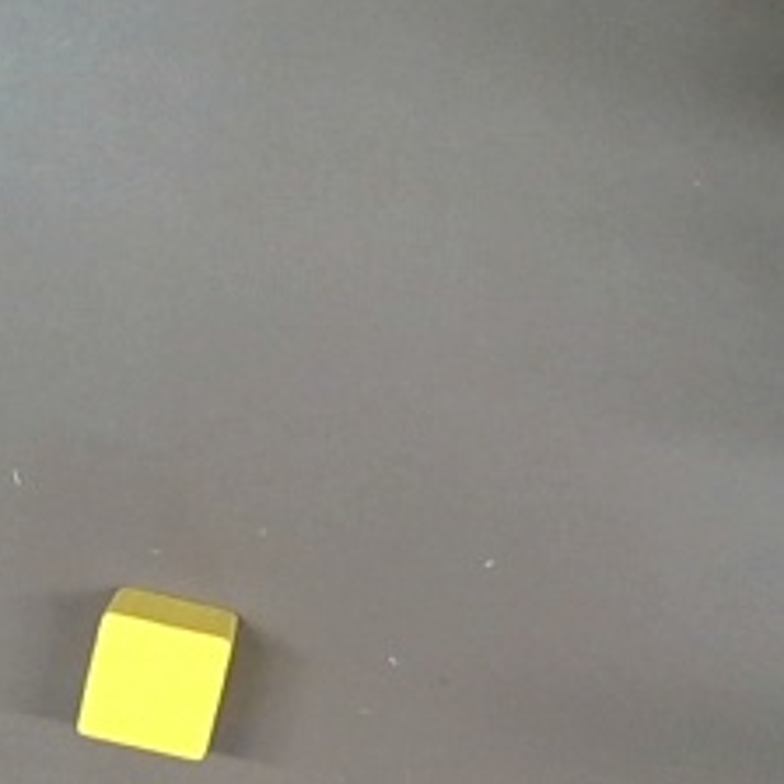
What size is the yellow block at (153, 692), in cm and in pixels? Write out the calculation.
True size ≈ 6.1 cm
Endpoints: (139, 750), (177, 598)
Size in pixels = sqrt((177 - 139)^2 + (750 - 598)^2) = 157 px
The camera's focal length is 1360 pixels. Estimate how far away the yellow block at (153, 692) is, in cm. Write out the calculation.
Depth = focal length * true size / size in pixels = 1360 * 6.1 / 157 = 52.8 cm
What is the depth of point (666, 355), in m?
0.529
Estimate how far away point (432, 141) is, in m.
0.514
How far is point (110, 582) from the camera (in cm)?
55.0
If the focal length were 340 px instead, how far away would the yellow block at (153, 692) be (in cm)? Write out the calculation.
Depth = focal length * true size / size in pixels = 340 * 6.1 / 157 = 13.2 cm
